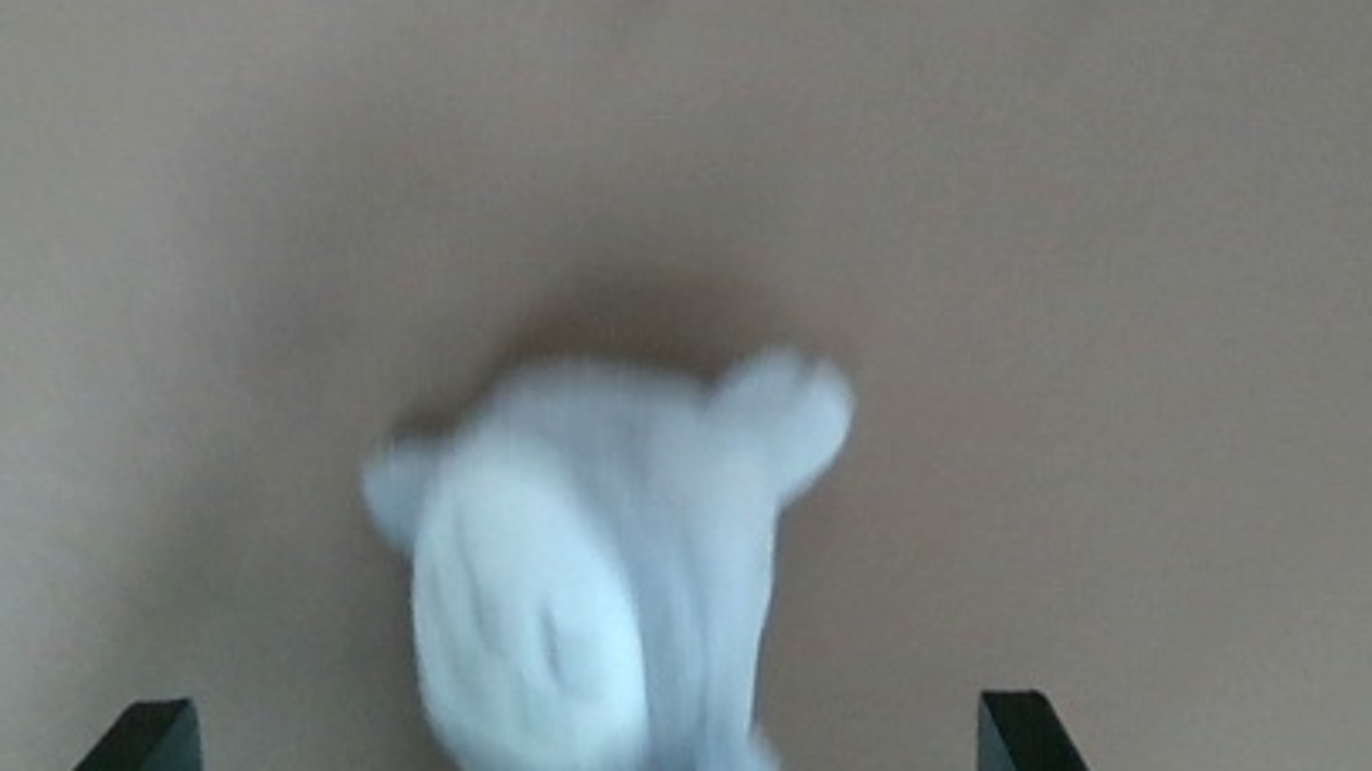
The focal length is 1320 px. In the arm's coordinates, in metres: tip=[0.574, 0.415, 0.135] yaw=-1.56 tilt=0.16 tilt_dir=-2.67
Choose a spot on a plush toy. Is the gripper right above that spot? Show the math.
Plush toy: pixel (585, 524)
Where the gripper would land: (581, 350)
Offset right in the image ≈ 0.000 m
Offset up in the image ≈ -0.009 m
Image right, in the arm's axes = (cos(yaw), sin(yaw)) = (cos(-1.56), sin(-1.56)) = (0.011, -1.000)
Image up, in the arm's axes = (-sin(yaw), cos(yaw)) = (1.000, 0.011)
Move = offset right * image right + offset up * image up = 0.000 * (0.011, -1.000) + (-0.009) * (1.000, 0.011) = (-0.009, 0.000) m
Target = tip + move = (0.574, 0.415) + (-0.009, 0.000) = (0.565, 0.415) m
Distance to move = sqrt((-0.009)^2 + 0.000^2) = 0.009 m
Lined up (within 0.02 m)? 0.009 < 0.02, so yes
